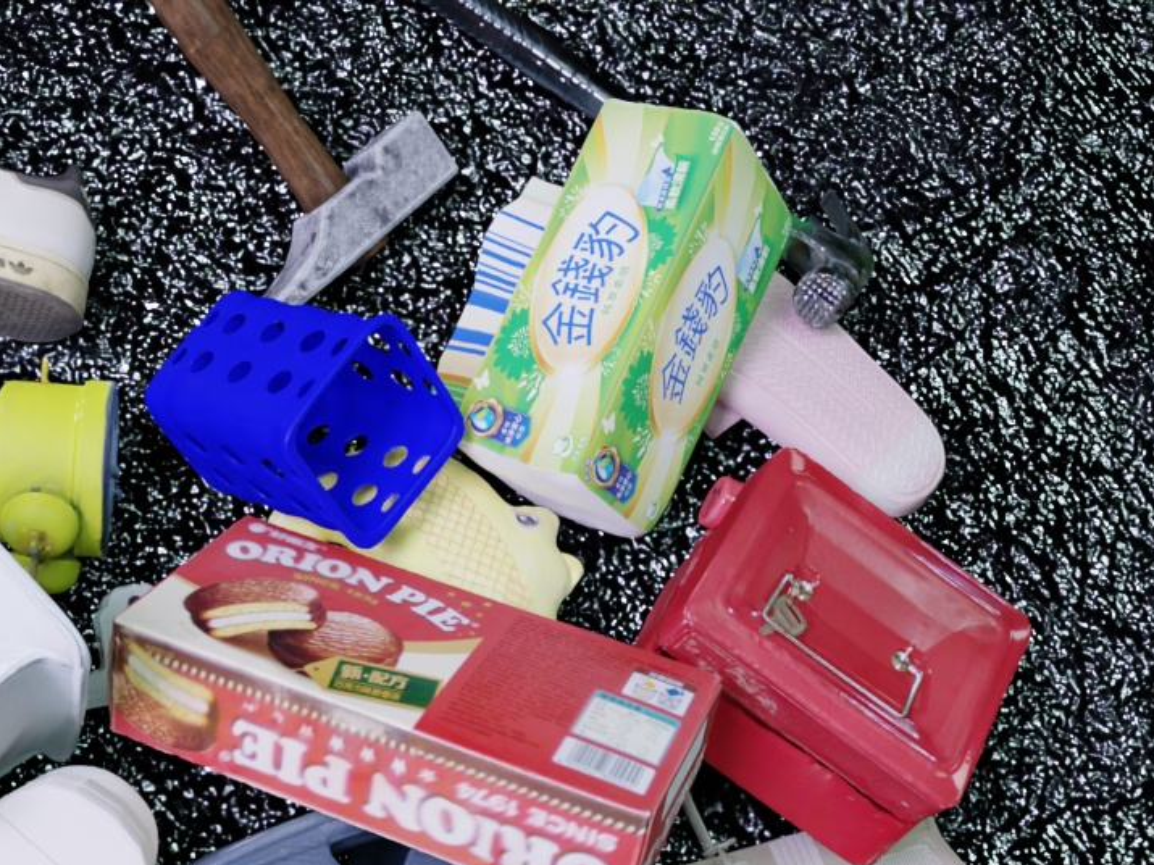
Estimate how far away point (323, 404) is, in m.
0.656
